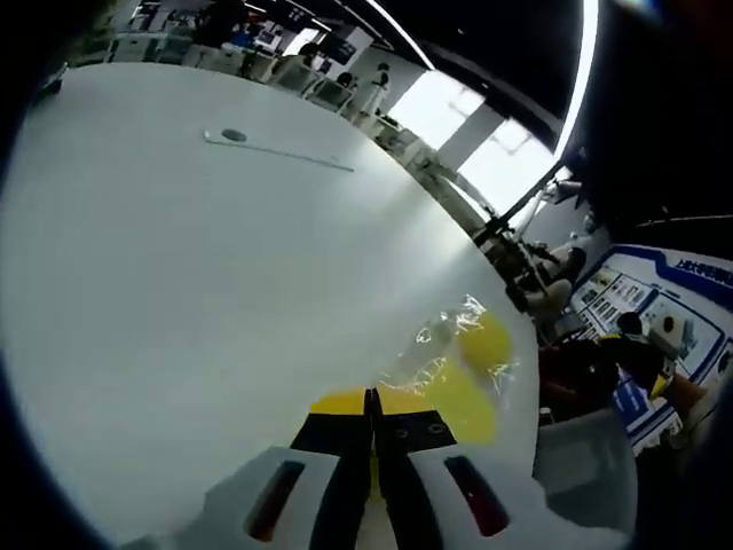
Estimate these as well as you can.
Q: Need depth of the spot at pixel (194, 109) from the camera. Tell me briefly.
A: Looks like 0.241 meters.
Q: Need depth of the spot at pixel (465, 199) from the camera. Tell me briefly.
A: Looks like 2.002 meters.
Q: Need depth of the spot at pixel (416, 270) from the camera. Tell me briefly.
A: Looks like 0.327 meters.
Q: Need depth of the spot at pixel (403, 230) from the camera. Tell me briefly.
A: Looks like 0.396 meters.
Q: Need depth of the spot at pixel (548, 180) from the camera. Tell me briefly.
A: Looks like 0.753 meters.
Q: Need depth of the spot at pixel (309, 138) from the camera. Tell me briefly.
A: Looks like 0.438 meters.
Q: Estimate depth: the spot at pixel (404, 432). Answer in a sentence.
A: Its depth is about 0.063 meters.
Q: distance from the spot at pixel (403, 230) to the spot at pixel (416, 270)? Tell me briefly.
A: Approximately 0.098 meters.
